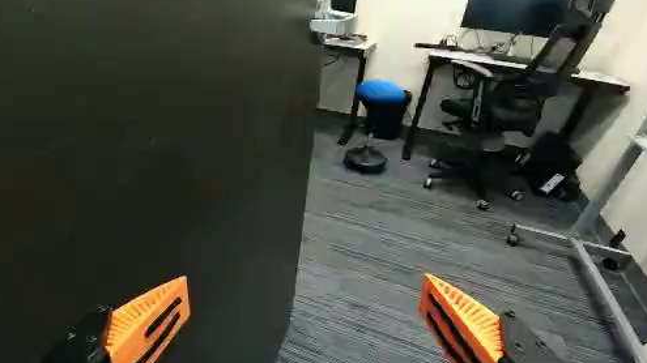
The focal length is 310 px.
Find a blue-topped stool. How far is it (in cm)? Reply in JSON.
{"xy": [384, 101], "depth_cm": 202.6}
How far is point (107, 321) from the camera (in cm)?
13.4
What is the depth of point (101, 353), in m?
0.116
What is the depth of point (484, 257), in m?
1.624
